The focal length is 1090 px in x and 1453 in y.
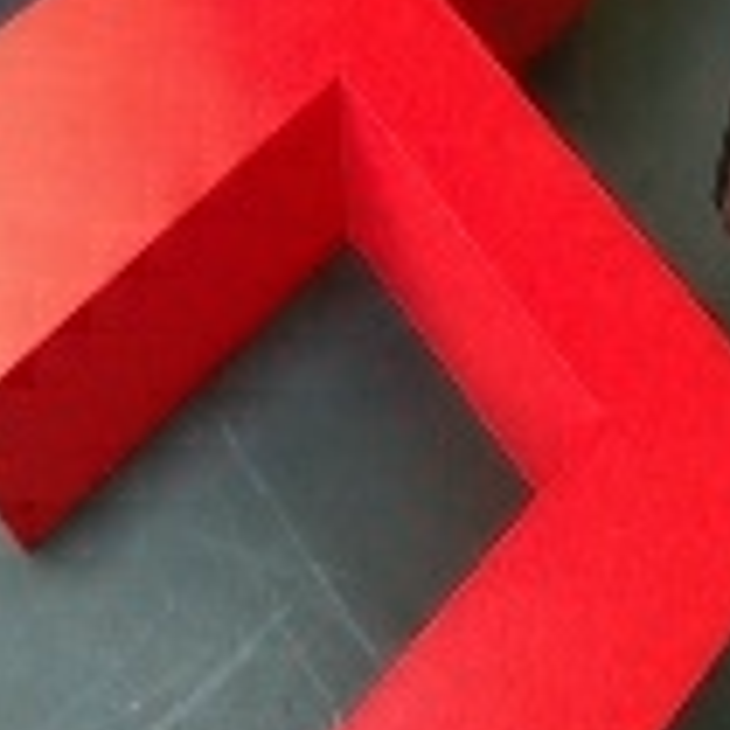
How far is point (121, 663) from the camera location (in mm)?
135

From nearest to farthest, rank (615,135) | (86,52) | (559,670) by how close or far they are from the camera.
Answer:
(559,670)
(86,52)
(615,135)

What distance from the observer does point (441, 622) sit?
0.106 metres

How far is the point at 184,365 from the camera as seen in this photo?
139 millimetres

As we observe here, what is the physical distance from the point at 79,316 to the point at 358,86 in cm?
3.6

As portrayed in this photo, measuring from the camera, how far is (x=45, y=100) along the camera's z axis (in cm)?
12.5

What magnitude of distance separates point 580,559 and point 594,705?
0.40 inches

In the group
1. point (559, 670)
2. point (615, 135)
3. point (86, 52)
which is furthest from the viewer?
point (615, 135)

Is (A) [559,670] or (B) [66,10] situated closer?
(A) [559,670]

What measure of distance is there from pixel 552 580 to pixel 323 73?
5.1 centimetres

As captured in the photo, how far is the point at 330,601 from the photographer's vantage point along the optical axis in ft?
0.448

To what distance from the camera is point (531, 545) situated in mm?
107

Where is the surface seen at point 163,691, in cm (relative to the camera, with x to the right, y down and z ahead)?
(-2.3, 2.8, 13.4)

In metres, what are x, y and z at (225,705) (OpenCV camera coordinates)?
(-0.016, 0.029, 0.133)

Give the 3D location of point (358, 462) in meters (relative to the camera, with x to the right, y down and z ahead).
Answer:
(-0.001, 0.009, 0.142)

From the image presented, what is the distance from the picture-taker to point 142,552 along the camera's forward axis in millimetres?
139

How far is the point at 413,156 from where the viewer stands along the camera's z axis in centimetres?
12.2

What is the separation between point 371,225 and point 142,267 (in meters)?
0.032

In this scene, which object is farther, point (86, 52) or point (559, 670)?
point (86, 52)

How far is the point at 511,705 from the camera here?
103 mm

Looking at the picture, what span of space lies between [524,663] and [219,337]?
0.056 meters

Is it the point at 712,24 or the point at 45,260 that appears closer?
the point at 45,260
